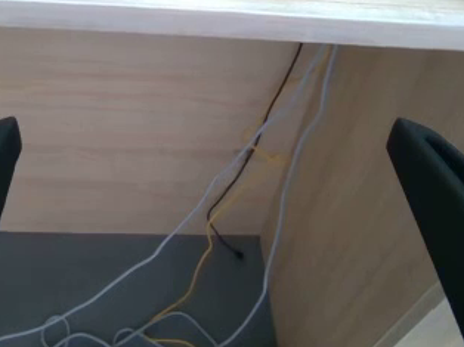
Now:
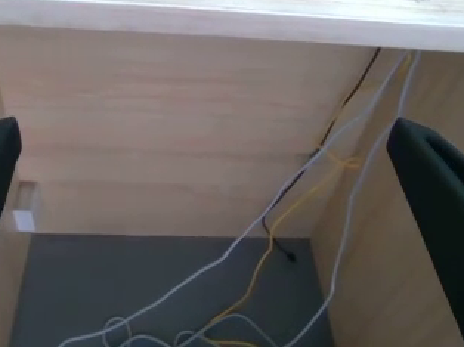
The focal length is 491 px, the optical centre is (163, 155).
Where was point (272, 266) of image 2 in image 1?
[216, 264]
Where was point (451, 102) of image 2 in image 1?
[362, 96]
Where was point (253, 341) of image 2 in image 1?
[190, 339]
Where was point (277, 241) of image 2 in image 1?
[221, 238]
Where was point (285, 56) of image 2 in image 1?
[207, 51]
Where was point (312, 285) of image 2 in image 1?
[257, 283]
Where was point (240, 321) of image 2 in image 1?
[181, 319]
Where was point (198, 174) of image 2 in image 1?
[136, 171]
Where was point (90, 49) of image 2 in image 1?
[8, 45]
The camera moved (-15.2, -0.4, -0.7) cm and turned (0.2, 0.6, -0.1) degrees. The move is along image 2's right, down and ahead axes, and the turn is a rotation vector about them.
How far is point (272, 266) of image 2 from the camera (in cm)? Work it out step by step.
In image 1: (216, 264)
Lens distortion: small
With the camera's turn undone = (216, 264) rotated by (-0.2, -0.6, 0.1) degrees = (211, 266)
Disparity in x = 211 - 272 = -61 px
Pixels from centre = 211 - 163 = 48 px
Depth = (focal length * move right - pixels from centre * move ahead) / disparity = (491 * (-15.2) - 48 * (-0.7)) / (-61) = (-7463.2 - (-33.6)) / (-61) = -7429.6 / (-61) = 121.8 cm
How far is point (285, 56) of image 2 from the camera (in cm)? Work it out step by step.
In image 1: (207, 51)
Lens distortion: small
With the camera's turn undone = (207, 51) rotated by (-0.2, -0.6, 0.1) degrees = (202, 53)
Disparity in x = 202 - 285 = -83 px
Pixels from centre = 202 - 163 = 39 px
Depth = (focal length * move right - pixels from centre * move ahead) / disparity = (491 * (-15.2) - 39 * (-0.7)) / (-83) = (-7463.2 - (-27.3)) / (-83) = -7435.9 / (-83) = 89.6 cm
